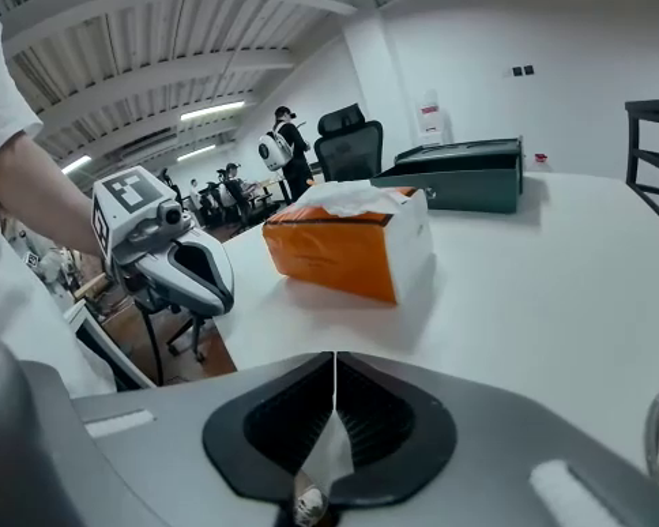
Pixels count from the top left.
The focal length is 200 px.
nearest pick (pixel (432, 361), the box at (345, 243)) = pixel (432, 361)
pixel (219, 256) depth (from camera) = 20.9 cm
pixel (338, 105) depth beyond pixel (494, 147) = 223.0 cm
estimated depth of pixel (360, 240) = 15.3 cm
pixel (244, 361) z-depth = 15.9 cm
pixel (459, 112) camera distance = 161.3 cm
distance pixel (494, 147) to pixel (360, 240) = 33.9 cm
